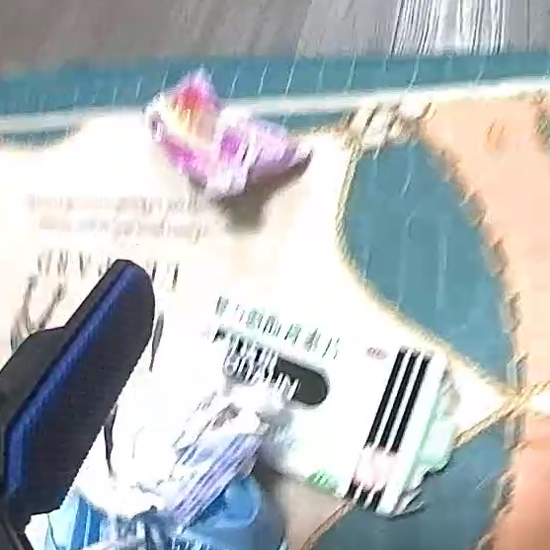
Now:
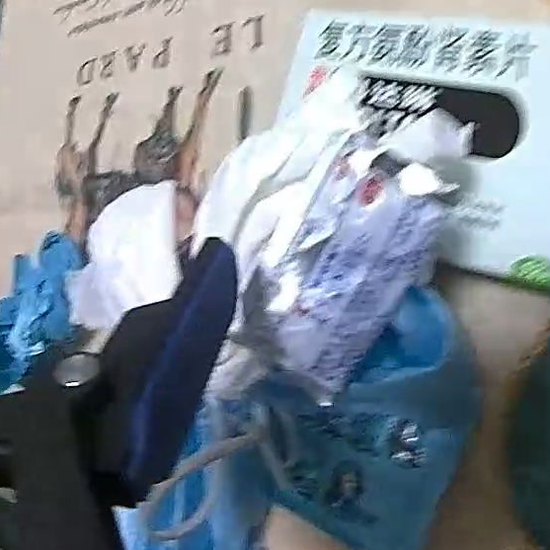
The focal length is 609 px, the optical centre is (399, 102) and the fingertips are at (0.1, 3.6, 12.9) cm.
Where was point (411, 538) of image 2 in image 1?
out of view
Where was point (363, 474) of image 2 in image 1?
out of view
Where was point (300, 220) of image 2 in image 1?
[174, 432]
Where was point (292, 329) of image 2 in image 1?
[166, 487]
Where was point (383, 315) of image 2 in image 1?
[218, 488]
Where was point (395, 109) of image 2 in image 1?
[251, 364]
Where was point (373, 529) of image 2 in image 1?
out of view
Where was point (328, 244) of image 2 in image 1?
[191, 447]
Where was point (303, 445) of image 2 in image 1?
out of view
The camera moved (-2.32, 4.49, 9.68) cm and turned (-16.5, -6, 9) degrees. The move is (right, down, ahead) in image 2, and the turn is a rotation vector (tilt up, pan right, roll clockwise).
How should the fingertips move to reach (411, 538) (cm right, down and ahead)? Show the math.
Match in image 1: out of view, so can't triangulate
Depth ≈ 14.6 cm
Right of the camera ≈ 0.4 cm
Down from the camera ≈ 12.9 cm
From the fingertips = (right, down, depth) − fingertips = (0.4, 12.9, 14.6) − (0.1, 3.6, 12.9) = (0.3, 9.3, 1.7) cm
Between the fingers? no
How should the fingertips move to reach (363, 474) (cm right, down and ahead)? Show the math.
Match in image 1: out of view, so can't triangulate
Depth ≈ 15.7 cm
Right of the camera ≈ -1.1 cm
Down from the camera ≈ 11.1 cm
From the fingertips = (right, down, depth) − fingertips = (-1.1, 11.1, 15.7) − (0.1, 3.6, 12.9) = (-1.2, 7.5, 2.8) cm
Between the fingers? no
